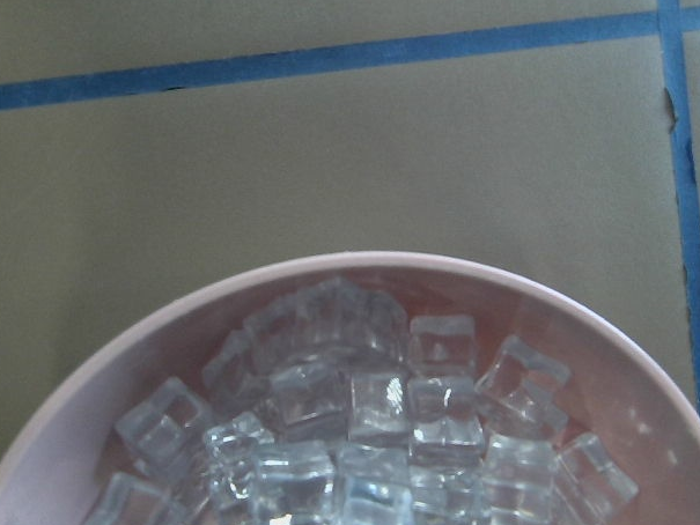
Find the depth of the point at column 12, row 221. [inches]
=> 8.4 in.
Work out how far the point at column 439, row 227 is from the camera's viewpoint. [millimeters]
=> Somewhere near 227 mm.
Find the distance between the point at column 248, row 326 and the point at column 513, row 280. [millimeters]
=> They're about 87 mm apart.
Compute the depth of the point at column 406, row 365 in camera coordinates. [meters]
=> Its depth is about 0.174 m.
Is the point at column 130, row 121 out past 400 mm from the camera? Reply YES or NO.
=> NO
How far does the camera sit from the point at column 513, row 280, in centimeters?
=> The camera is 12.8 cm from the point at column 513, row 280.
